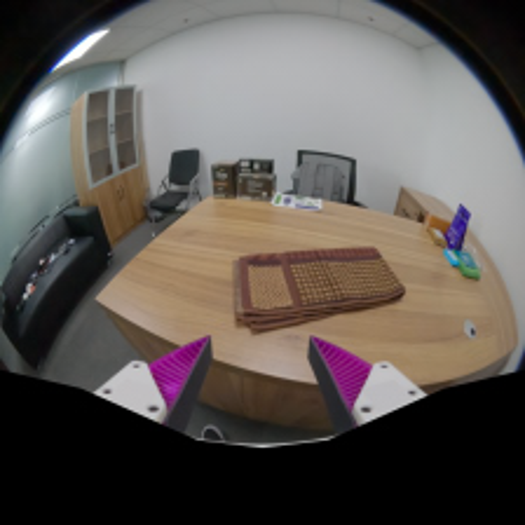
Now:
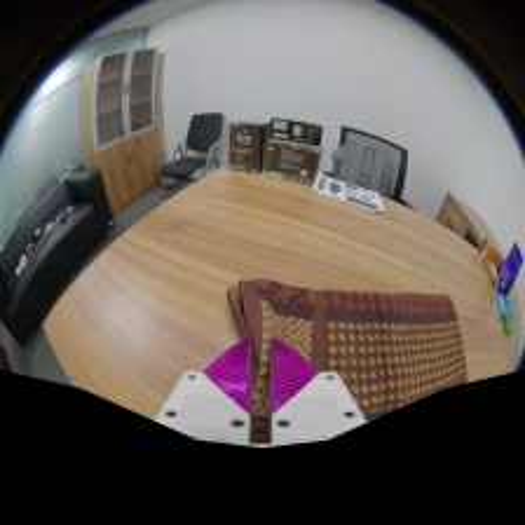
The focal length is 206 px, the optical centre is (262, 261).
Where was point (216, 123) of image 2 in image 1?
[194, 158]
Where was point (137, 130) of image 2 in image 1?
[124, 167]
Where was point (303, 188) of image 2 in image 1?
[265, 204]
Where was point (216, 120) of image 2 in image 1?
[194, 155]
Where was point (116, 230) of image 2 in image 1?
[114, 261]
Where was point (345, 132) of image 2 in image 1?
[301, 155]
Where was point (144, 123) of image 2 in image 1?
[129, 161]
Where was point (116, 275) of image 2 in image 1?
[155, 260]
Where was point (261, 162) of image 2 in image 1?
[235, 190]
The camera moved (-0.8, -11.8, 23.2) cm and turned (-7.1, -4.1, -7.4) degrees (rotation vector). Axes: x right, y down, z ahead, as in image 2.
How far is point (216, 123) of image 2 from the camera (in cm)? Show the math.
Same point in image 1: (194, 158)
Lens distortion: too large to triangulate
Estimated depth ≈ 145.9 cm
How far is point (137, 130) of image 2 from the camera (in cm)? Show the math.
Same point in image 1: (124, 167)
Lens distortion: too large to triangulate
Estimated depth ≈ 142.9 cm
